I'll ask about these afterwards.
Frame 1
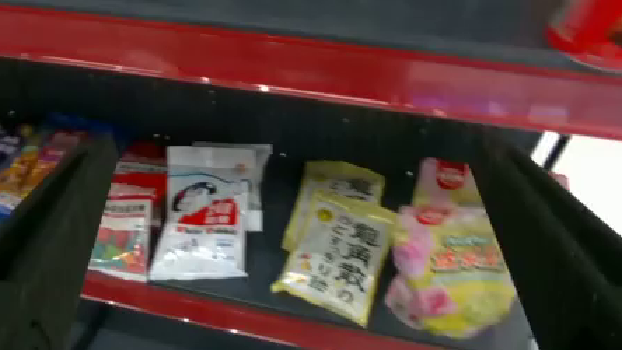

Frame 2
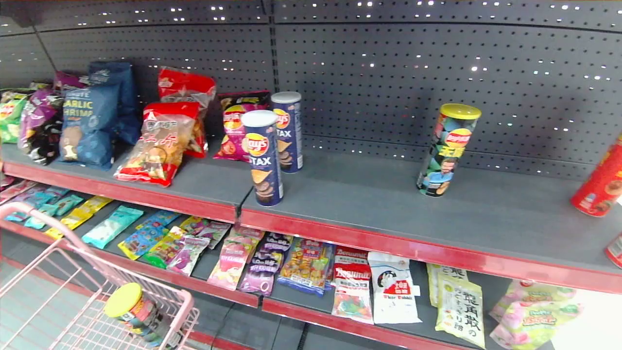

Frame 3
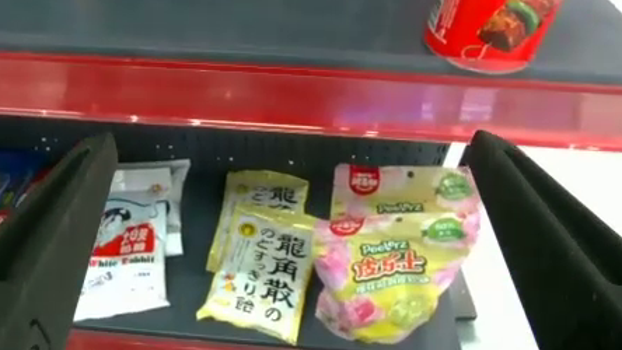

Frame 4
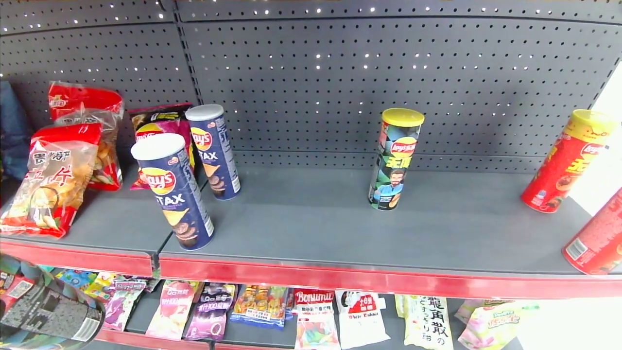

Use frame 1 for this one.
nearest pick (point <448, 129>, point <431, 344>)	point <431, 344>
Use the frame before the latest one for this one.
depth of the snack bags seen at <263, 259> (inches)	25.2
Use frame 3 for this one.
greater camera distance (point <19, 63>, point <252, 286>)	point <252, 286>
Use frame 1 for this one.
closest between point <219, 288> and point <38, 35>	point <38, 35>
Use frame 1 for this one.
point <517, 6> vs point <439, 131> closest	point <517, 6>
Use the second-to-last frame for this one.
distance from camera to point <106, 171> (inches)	4.5
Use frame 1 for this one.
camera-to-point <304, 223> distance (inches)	27.8
